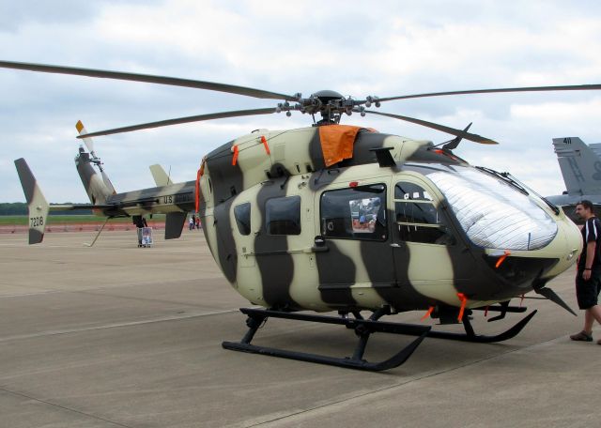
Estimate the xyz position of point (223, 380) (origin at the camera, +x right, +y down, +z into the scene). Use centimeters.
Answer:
(-72, 156, 611)

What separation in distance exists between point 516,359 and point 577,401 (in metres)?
1.68

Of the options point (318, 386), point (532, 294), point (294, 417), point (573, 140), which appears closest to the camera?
point (294, 417)

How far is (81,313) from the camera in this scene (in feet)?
35.2

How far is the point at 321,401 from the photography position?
17.3 ft

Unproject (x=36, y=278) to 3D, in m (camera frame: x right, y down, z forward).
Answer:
(-6.65, 1.62, 16.44)

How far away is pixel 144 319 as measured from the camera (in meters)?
10.0

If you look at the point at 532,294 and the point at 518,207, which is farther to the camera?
the point at 532,294

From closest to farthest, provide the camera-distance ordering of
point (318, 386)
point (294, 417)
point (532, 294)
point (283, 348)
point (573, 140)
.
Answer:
point (294, 417) < point (318, 386) < point (283, 348) < point (532, 294) < point (573, 140)

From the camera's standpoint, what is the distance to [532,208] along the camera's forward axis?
6.37 metres

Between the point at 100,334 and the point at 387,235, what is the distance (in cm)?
442

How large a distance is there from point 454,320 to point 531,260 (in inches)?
38.6

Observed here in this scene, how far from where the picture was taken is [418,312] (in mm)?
10148

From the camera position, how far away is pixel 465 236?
5.98 metres

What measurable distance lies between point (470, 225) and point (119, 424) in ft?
11.3

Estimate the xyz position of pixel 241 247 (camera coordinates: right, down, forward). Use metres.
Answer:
(-0.72, 0.41, 7.98)

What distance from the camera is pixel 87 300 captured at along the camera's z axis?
12.2m

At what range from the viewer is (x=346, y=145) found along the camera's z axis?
7.22 meters

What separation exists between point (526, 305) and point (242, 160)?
543 centimetres

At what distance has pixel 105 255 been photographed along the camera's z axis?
23969 mm

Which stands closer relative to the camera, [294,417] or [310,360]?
[294,417]

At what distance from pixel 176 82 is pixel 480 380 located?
418 cm

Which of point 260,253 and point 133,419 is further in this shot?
point 260,253
